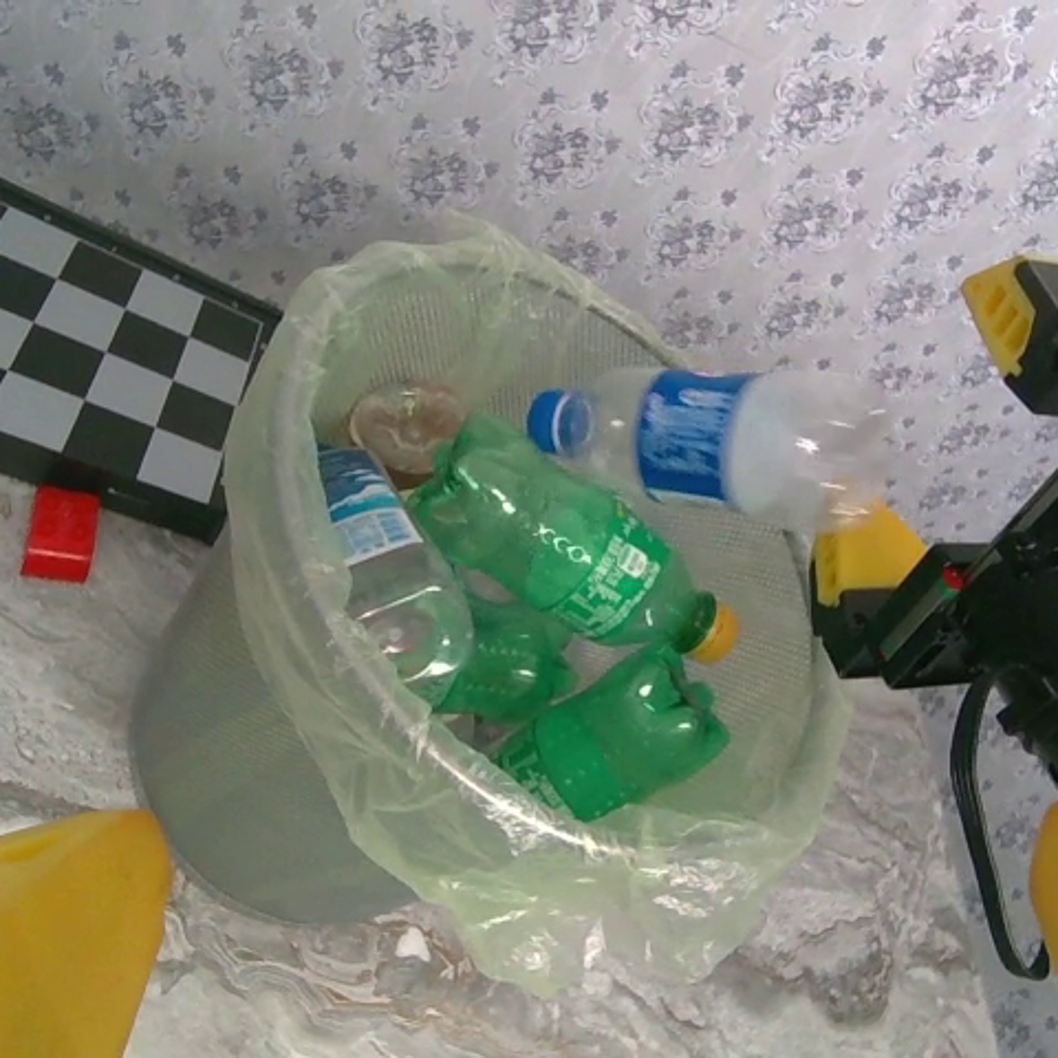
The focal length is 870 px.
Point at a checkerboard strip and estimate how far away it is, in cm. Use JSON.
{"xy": [45, 331], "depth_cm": 50.1}
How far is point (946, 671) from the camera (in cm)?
29.2
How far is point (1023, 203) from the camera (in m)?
0.62
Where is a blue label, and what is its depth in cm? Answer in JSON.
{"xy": [364, 505], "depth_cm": 31.5}
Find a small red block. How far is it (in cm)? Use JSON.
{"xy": [60, 530], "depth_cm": 47.5}
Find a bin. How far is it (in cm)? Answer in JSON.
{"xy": [221, 728], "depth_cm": 35.7}
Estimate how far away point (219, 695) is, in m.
0.35
